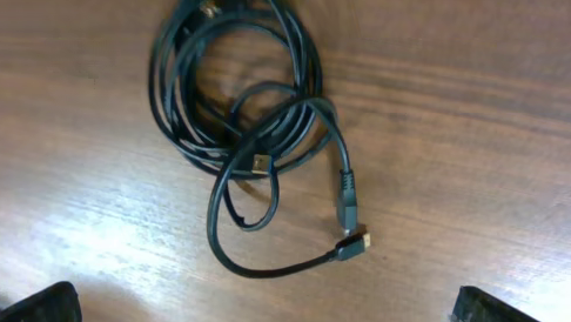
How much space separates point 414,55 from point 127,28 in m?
0.236

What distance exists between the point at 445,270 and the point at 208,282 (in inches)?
7.85

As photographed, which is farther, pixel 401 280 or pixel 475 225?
pixel 401 280

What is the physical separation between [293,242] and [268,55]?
5.77 inches

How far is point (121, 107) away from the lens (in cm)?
34.2

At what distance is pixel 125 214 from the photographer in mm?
362

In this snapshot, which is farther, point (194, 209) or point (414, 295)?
point (194, 209)

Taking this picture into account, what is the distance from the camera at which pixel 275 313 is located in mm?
323

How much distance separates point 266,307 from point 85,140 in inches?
9.24

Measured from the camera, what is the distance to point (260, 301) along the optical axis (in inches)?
12.85

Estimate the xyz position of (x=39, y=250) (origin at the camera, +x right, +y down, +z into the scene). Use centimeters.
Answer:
(-28.1, 10.3, 41.7)

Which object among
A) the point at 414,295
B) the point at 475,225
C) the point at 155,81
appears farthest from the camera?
the point at 155,81

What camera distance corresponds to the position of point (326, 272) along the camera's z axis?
0.301 meters

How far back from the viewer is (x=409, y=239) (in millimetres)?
274

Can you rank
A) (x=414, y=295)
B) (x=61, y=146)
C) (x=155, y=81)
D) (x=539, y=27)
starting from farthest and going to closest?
(x=61, y=146) > (x=155, y=81) > (x=414, y=295) > (x=539, y=27)

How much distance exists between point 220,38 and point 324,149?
119 mm

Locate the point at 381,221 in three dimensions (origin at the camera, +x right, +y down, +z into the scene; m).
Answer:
(0.069, 0.044, 0.279)

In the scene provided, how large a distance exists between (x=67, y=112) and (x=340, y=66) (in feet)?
0.886

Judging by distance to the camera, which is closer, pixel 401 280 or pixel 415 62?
pixel 415 62

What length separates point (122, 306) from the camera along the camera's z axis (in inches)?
15.20

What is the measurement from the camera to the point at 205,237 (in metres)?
0.335

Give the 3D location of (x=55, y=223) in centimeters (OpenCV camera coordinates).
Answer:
(-25.0, 6.8, 40.0)

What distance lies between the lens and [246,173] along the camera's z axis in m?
0.287
